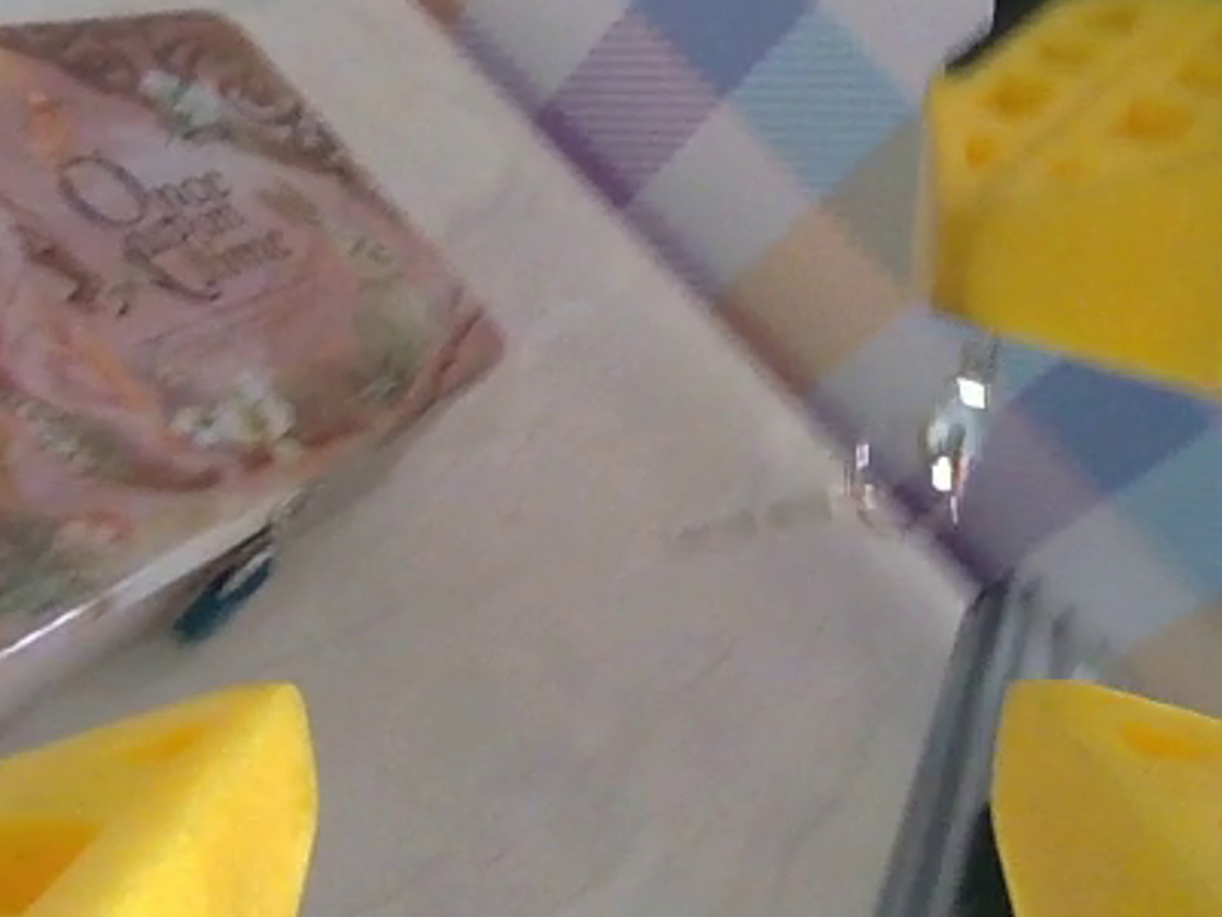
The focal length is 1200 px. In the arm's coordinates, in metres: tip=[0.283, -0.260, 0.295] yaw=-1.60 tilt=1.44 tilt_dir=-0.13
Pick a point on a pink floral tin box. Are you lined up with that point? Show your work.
Pink floral tin box: at (53, 321)
Where the gripper would land if it went straight down: below the picture
Offset right in the picture ≈ -0.061 m
Offset up in the picture ≈ 0.202 m
Picture right, in the arm's axes = (cos(yaw), sin(yaw)) = (cos(-1.60), sin(-1.60)) = (-0.029, -1.000)
Picture up, in the arm's axes = (-sin(yaw), cos(yaw)) = (1.000, -0.029)
Move = offset right × picture right + offset up × picture up = -0.061 × (-0.029, -1.000) + 0.202 × (1.000, -0.029) = (0.204, 0.055) m
Goal = tip + move = (0.283, -0.260) + (0.204, 0.055) = (0.487, -0.205) m
Length of the move = √(0.204² + 0.055²) = 0.211 m
Lined up (within 0.02 m)? 0.211 ≥ 0.02, so no
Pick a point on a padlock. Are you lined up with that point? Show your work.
Padlock: at (227, 589)
Where the gripper would land if it went straight down: below the picture
Offset right in the picture ≈ 0.019 m
Offset up in the picture ≈ 0.183 m
Picture right, in the arm's axes = (cos(yaw), sin(yaw)) = (cos(-1.60), sin(-1.60)) = (-0.029, -1.000)
Picture up, in the arm's axes = (-sin(yaw), cos(yaw)) = (1.000, -0.029)
Move = offset right × picture right + offset up × picture up = 0.019 × (-0.029, -1.000) + 0.183 × (1.000, -0.029) = (0.182, -0.024) m
Goal = tip + move = (0.283, -0.260) + (0.182, -0.024) = (0.465, -0.284) m
Length of the move = √(0.182² + (-0.024)²) = 0.184 m
Lined up (within 0.02 m)? 0.184 ≥ 0.02, so no
